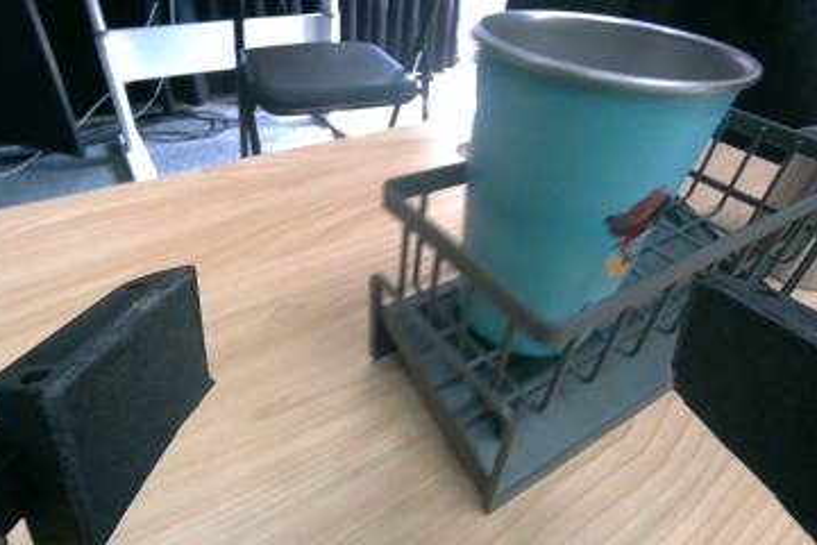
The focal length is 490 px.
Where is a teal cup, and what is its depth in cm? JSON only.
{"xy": [607, 91], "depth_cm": 12.5}
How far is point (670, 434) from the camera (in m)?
0.23
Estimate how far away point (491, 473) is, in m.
0.18
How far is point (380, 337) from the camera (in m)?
0.24
